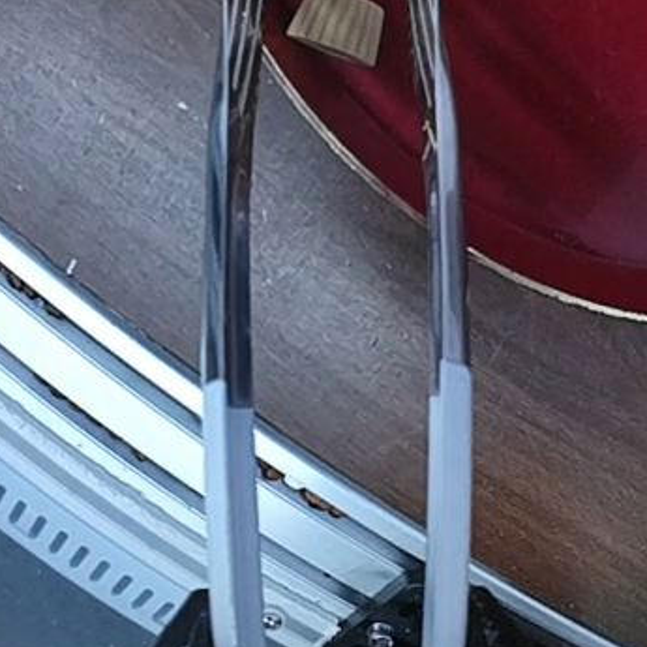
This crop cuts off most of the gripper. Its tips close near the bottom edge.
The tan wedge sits 13.8 centimetres from the gripper's fingertips.
